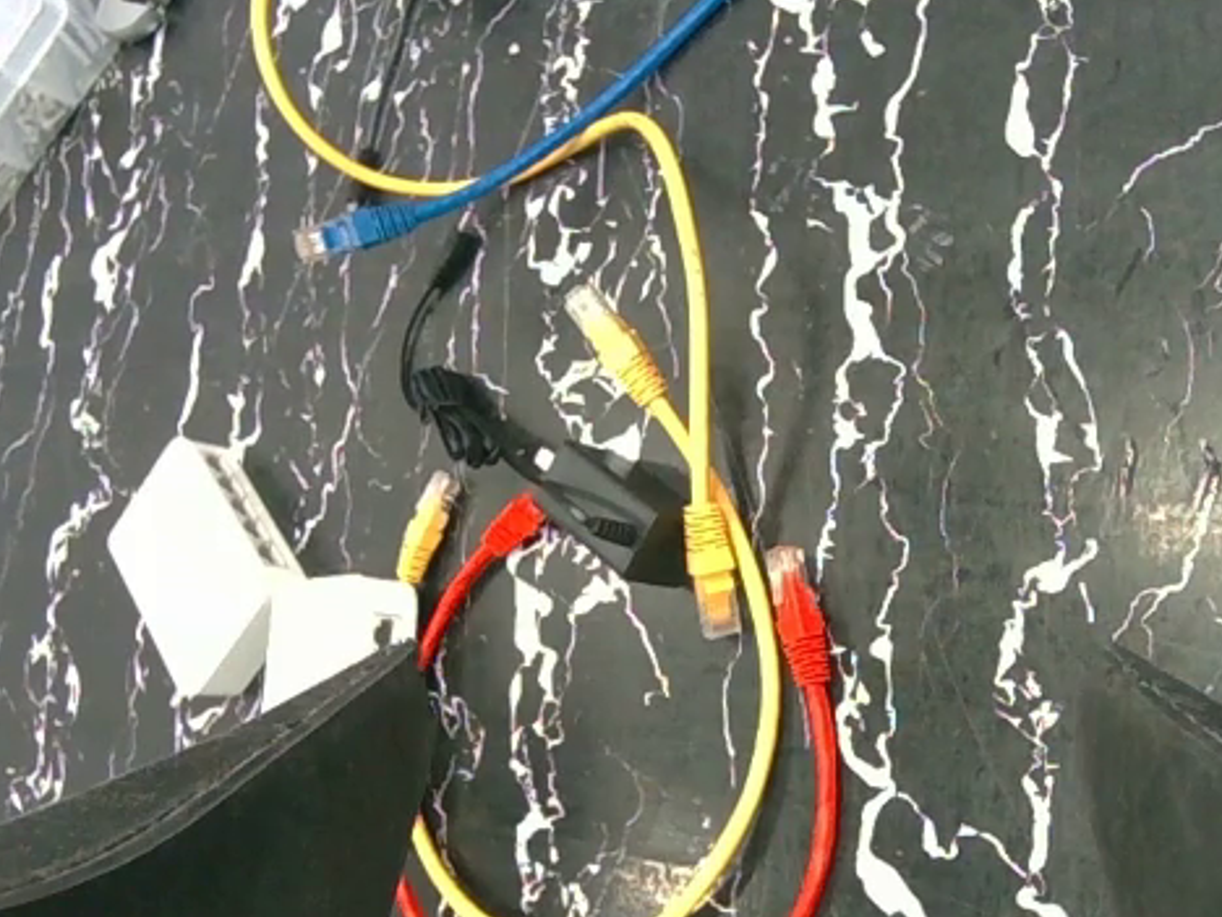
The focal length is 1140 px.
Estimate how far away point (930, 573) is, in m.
0.340
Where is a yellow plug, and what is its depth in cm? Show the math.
Position in the image: (434, 508)
Edge pixels: (403, 582), (450, 477)
Size in pixels = sqrt((450 - 403)^2 + (582 - 477)^2) = 115 px
True size: about 4.4 cm
Distance from the camera = focal length * true size / size in pixels = 1140 * 4.4 / 115 = 43.6 cm
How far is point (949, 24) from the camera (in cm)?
36.2
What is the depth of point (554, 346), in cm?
42.8
